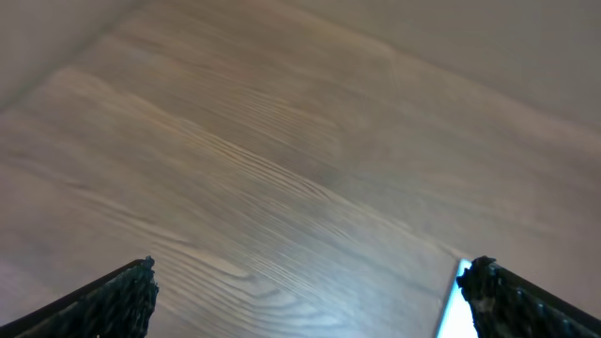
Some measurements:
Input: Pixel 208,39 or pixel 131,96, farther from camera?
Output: Pixel 208,39
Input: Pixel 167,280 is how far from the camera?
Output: Roughly 38.1 centimeters
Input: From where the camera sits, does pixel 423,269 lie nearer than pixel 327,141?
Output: Yes
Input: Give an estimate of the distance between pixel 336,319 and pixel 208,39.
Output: Roughly 53.6 centimeters
